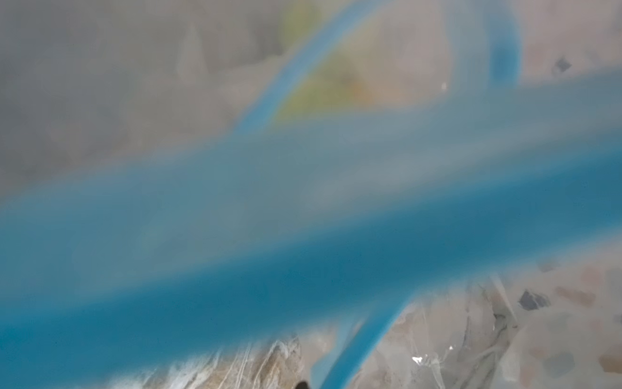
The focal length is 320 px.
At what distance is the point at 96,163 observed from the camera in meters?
0.168

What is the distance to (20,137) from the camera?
15.0 centimetres

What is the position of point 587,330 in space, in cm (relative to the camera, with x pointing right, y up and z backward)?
(42.2, -19.4, -46.4)

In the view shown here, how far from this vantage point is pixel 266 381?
0.215 meters

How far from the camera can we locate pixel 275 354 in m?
0.223

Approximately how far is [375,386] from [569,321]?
1.287ft

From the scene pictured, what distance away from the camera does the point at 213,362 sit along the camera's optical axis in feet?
0.634

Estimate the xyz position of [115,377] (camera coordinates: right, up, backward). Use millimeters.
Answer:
(-101, -88, -160)

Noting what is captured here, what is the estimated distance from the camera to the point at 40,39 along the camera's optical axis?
16.1 centimetres

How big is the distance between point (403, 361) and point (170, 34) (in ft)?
1.106

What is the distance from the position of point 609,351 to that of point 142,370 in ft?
2.029

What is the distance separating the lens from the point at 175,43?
8.12 inches

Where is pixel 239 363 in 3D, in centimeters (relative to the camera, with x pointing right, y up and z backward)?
(-4.7, -10.4, -20.4)

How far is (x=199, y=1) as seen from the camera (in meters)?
0.221

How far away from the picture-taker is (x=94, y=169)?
0.548 feet
